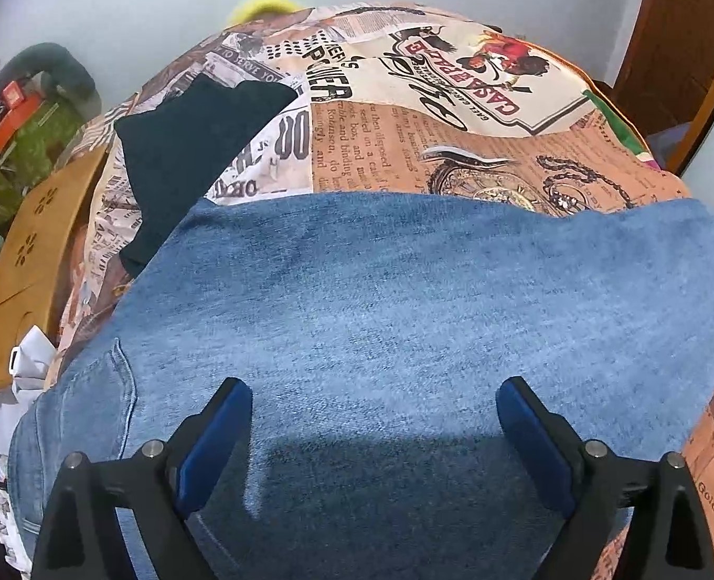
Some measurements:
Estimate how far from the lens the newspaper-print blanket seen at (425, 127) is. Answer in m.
0.296
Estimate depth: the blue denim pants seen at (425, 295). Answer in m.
0.159
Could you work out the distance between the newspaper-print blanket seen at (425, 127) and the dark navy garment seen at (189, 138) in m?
0.314
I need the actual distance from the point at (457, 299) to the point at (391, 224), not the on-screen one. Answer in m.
0.059
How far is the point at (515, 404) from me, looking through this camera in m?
0.093
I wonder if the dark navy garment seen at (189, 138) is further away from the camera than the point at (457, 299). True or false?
True
